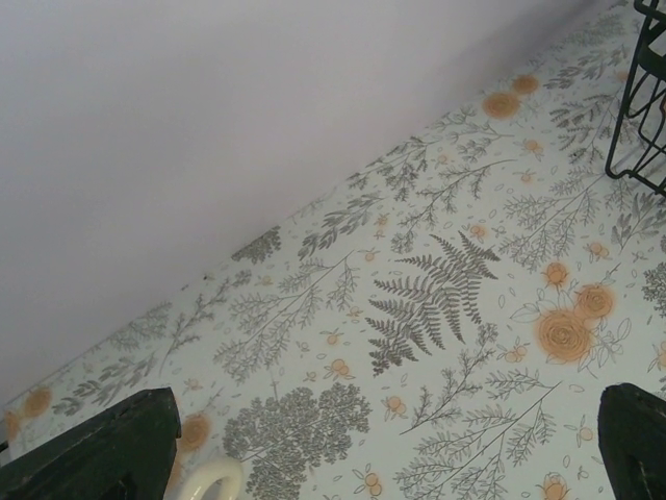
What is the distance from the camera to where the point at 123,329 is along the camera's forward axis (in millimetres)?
482

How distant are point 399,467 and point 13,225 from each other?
1.110ft

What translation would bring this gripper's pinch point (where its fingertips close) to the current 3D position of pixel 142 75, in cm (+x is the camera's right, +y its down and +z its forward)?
(-13.8, -15.1, 21.8)

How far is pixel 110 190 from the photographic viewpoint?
36.4cm

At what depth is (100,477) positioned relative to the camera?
0.075 m

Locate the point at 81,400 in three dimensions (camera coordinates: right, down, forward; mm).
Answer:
(-240, 145, 456)

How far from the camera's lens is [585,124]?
448 millimetres

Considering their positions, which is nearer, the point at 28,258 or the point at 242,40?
the point at 242,40

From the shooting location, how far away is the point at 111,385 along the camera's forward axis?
454 mm

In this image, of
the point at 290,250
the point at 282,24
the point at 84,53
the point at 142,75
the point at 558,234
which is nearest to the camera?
the point at 84,53

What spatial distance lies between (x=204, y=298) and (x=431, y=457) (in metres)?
0.267

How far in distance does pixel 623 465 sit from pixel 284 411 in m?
0.345

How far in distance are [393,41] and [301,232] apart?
0.676 ft

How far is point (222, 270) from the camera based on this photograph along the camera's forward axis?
19.03 inches

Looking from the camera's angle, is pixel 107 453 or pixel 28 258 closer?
pixel 107 453

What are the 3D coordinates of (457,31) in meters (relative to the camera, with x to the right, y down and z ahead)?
(0.121, -0.212, 0.425)

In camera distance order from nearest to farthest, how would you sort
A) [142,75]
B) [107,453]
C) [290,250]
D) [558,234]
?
1. [107,453]
2. [142,75]
3. [558,234]
4. [290,250]

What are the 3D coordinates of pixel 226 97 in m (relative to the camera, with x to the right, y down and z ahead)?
(-0.081, -0.118, 0.356)

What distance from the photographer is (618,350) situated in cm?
34.3

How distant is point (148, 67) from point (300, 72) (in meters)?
0.117

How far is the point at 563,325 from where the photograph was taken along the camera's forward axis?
14.32 inches

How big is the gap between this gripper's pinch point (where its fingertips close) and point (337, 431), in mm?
305

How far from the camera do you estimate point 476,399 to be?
357mm

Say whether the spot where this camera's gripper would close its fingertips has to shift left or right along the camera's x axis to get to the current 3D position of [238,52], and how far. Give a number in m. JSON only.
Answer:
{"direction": "left", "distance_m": 0.079}

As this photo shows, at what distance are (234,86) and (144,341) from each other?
0.269 m

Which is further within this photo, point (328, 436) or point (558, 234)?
point (558, 234)

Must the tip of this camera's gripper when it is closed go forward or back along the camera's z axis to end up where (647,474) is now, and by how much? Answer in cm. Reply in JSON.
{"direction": "back", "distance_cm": 2.1}
